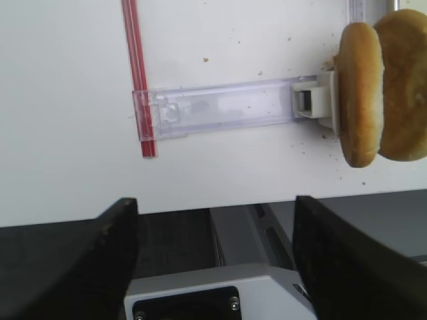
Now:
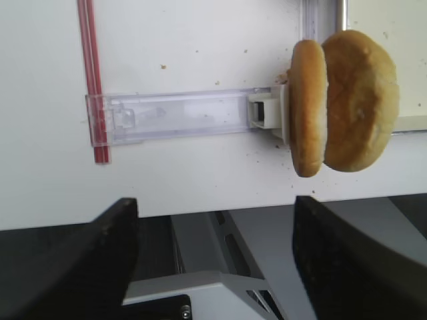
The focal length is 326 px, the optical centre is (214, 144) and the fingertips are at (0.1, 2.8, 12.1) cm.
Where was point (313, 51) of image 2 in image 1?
[366, 34]
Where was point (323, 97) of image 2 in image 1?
[379, 82]
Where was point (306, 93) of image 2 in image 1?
[360, 79]
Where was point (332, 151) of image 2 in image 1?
[387, 140]
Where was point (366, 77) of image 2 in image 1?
[425, 59]
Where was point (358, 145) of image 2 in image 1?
[417, 132]
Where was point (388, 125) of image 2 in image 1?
out of view
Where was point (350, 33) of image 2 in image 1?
[405, 12]
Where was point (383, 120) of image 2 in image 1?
out of view
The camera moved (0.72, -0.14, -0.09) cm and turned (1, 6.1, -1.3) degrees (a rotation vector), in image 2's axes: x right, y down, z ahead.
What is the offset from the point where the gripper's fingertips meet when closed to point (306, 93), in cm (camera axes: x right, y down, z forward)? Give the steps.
Match in image 1: (360, 79)
Lens distortion: small, but the parallax is too slight for a reliable depth
Depth by eye ≈ 17.9 cm
Right of the camera = (x − centre x) × depth ÷ focal length = (306 − 214) × 17.9 ÷ 326 = 5.1 cm
Down from the camera = (y − centre y) × depth ÷ focal length = (93 − 144) × 17.9 ÷ 326 = -2.8 cm
Offset = (right, down, depth) − fingertips = (5.1, -2.8, 17.9) − (0.1, 2.8, 12.1) = (5.0, -5.6, 5.8) cm
Is that point where the fingertips would close? no
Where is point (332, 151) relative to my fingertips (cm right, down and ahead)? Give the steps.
Match in image 1: (387, 140)
Lens distortion: small, but the parallax is too slight for a reliable depth
Depth by eye ≈ 21.4 cm
Right of the camera = (x − centre x) × depth ÷ focal length = (332 − 214) × 21.4 ÷ 326 = 7.7 cm
Down from the camera = (y − centre y) × depth ÷ focal length = (151 − 144) × 21.4 ÷ 326 = 0.5 cm
Offset = (right, down, depth) − fingertips = (7.7, 0.5, 21.4) − (0.1, 2.8, 12.1) = (7.6, -2.3, 9.3) cm
Is that point where the fingertips would close? no
